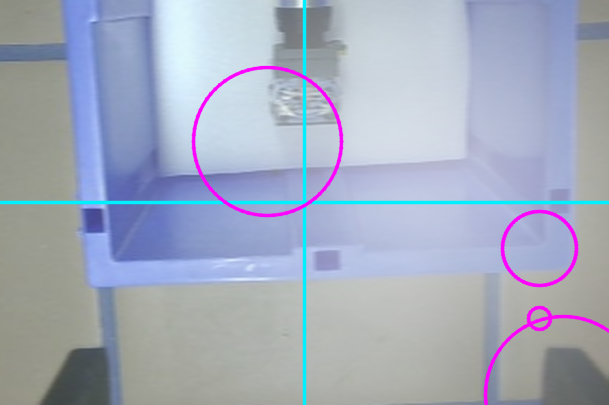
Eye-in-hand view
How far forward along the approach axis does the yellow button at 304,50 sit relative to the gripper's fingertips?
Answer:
In the gripper's forward direction, the gap from the tips to the yellow button at 304,50 measures 206 mm.
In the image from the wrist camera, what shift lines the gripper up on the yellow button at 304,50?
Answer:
For a straight-on approach to the yellow button at 304,50, shift the end effector 0 mm left and 64 mm up.
